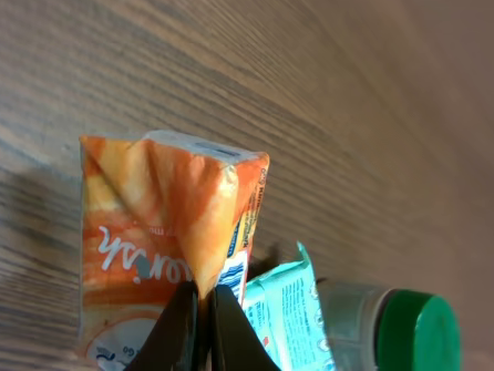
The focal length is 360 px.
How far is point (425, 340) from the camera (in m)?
0.210
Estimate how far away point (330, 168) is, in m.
0.312
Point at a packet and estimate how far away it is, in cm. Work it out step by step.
Pixel: (173, 187)
Opposite edges: (82, 249), (250, 252)
Size in pixels = √((250 − 82)² + (252 − 249)²) = 168 px
Actual size ≈ 4.6 cm
Depth = focal length × actual size / size in pixels = 360 × 4.6 / 168 = 9.9 cm
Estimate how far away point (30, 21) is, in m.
0.177
